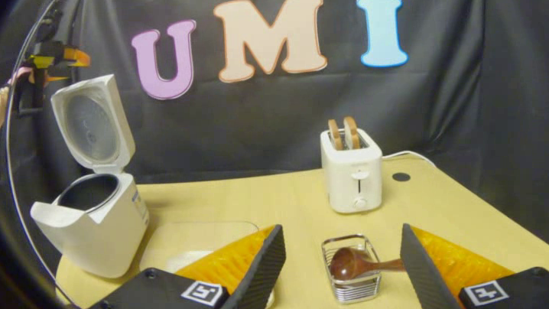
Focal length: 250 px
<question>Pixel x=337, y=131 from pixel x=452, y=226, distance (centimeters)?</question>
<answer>34.9</answer>
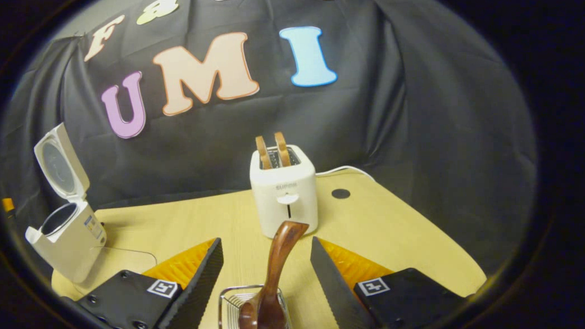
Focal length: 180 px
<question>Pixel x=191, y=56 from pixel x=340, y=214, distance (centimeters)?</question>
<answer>61.9</answer>
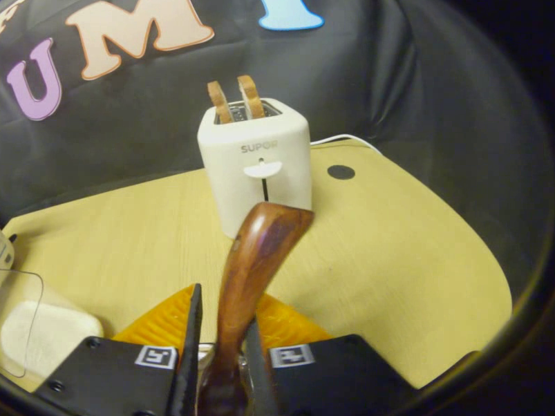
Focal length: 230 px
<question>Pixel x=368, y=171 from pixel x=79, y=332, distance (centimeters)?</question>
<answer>57.3</answer>
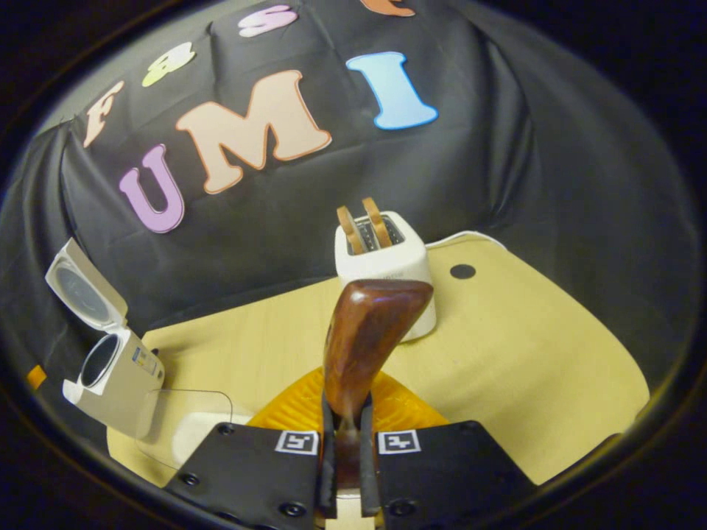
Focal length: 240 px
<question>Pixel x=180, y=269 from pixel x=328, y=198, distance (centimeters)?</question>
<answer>50.8</answer>
